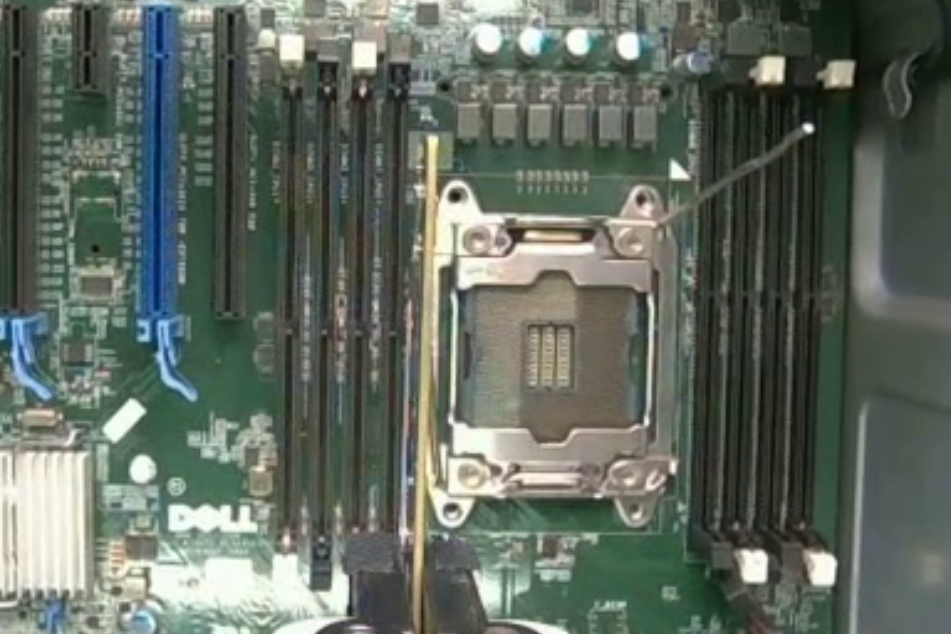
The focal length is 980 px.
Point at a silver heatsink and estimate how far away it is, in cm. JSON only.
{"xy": [11, 521], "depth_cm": 28.5}
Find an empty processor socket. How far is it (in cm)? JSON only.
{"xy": [548, 347], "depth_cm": 29.1}
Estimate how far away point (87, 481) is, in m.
0.287
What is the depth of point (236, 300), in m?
0.285
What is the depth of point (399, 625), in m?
0.119
